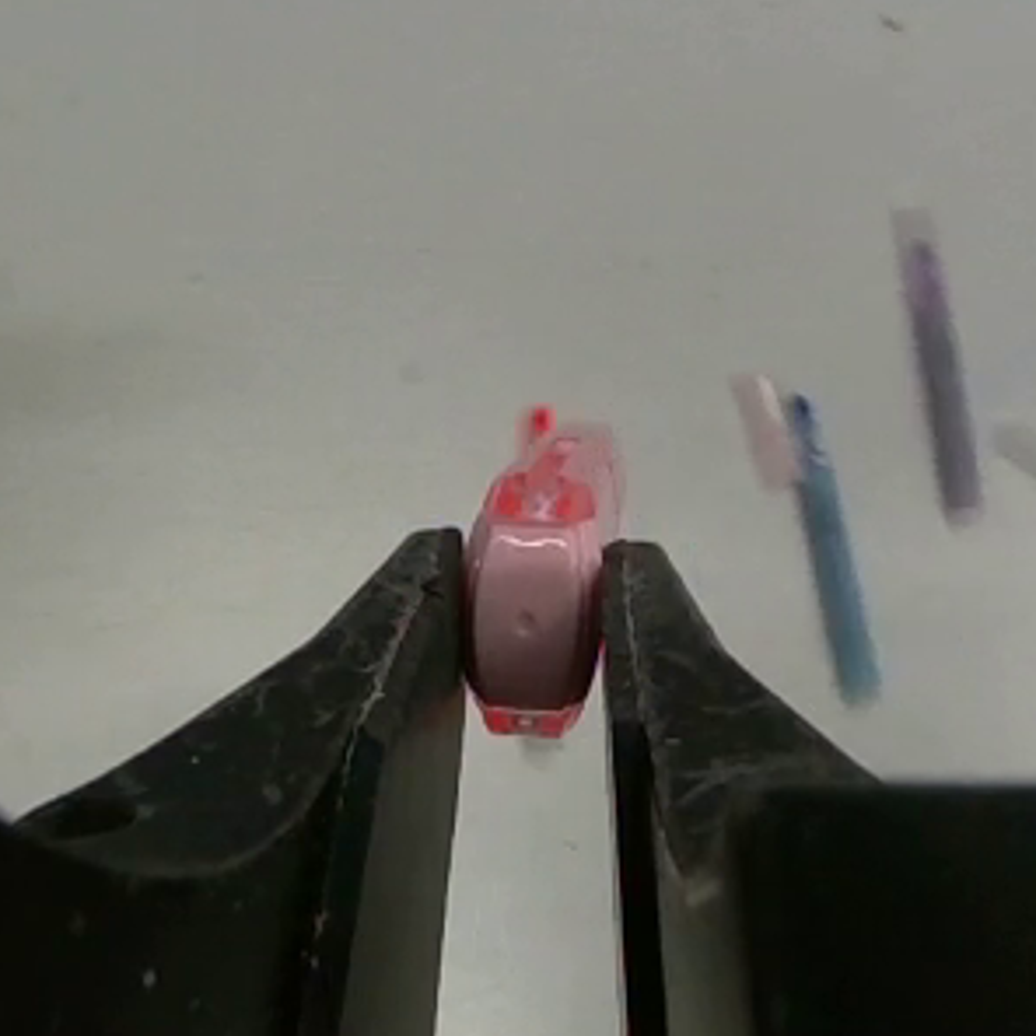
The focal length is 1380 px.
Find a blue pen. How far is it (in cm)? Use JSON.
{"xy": [817, 488], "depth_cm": 47.3}
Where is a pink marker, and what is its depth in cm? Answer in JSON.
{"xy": [547, 523], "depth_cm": 14.1}
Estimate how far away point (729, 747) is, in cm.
8.8
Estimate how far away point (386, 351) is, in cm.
42.6
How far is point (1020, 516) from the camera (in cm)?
51.3
